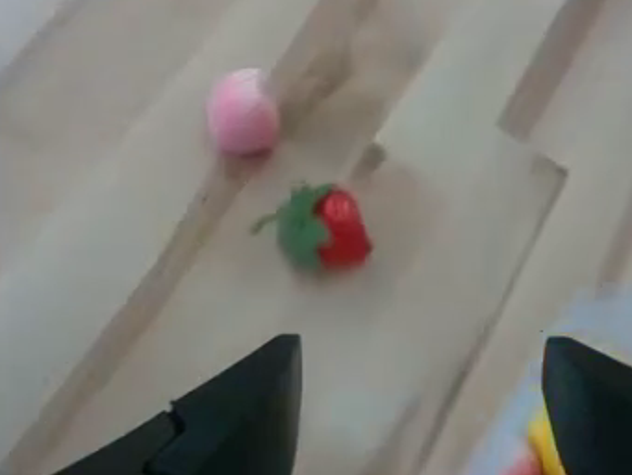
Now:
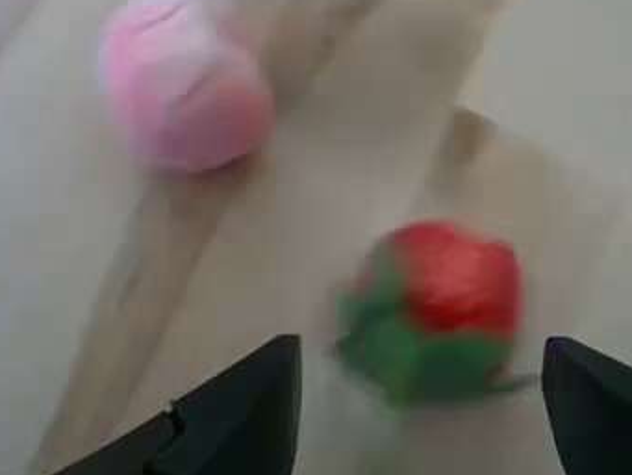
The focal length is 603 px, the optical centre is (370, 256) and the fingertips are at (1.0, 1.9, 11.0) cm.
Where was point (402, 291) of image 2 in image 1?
[315, 204]
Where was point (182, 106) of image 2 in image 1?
[242, 121]
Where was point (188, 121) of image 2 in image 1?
[243, 128]
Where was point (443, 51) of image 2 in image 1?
[370, 114]
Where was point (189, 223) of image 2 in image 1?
[233, 182]
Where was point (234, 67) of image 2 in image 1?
[266, 107]
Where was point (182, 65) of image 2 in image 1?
[245, 103]
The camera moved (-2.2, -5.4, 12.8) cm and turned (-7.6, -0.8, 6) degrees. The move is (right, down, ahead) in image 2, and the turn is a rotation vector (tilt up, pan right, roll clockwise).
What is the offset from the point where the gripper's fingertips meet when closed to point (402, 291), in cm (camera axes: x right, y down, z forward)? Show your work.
Same point in image 1: (315, 204)
Lens distortion: small
With the camera's turn undone = (315, 204) rotated by (7.6, 0.8, -6) degrees = (313, 128)
Parallax in y = 128 - 291 = -163 px
Pixels from centre = 128 - 256 = -128 px
Depth = (focal length × move down - pixels from centre × move ahead) / parallax = (603 × (-5.4) - (-128) × 12.8) / (-163) = (-3256.2 - (-1638.4)) / (-163) = -1617.8 / (-163) = 9.9 cm
Right of the camera = (x - centre x) × depth / focal length = (402 - 370) × 9.9 / 603 = 0.5 cm
Down from the camera = (y - centre y) × depth / focal length = (291 - 256) × 9.9 / 603 = 0.6 cm
Offset = (right, down, depth) - fingertips = (0.5, 0.6, 9.9) - (1.0, 1.9, 11.0) = (-0.5, -1.3, -1.1) cm
Between the fingers? maybe
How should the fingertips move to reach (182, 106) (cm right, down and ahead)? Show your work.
Same point in image 1: (242, 121)
Lens distortion: small
With the camera's turn undone = (242, 121) rotated by (7.6, 0.8, -6) degrees = (228, 49)
Parallax in y = 49 - 106 = -57 px
Pixels from centre = 49 - 256 = -207 px
Depth = (focal length × move down - pixels from centre × move ahead) / parallax = (603 × (-5.4) - (-207) × 12.8) / (-57) = (-3256.2 - (-2649.6)) / (-57) = -606.6 / (-57) = 10.6 cm
Right of the camera = (x - centre x) × depth / focal length = (182 - 370) × 10.6 / 603 = -3.3 cm
Down from the camera = (y - centre y) × depth / focal length = (106 - 256) × 10.6 / 603 = -2.6 cm
Offset = (right, down, depth) - fingertips = (-3.3, -2.6, 10.6) - (1.0, 1.9, 11.0) = (-4.3, -4.5, -0.4) cm
Between the fingers? no
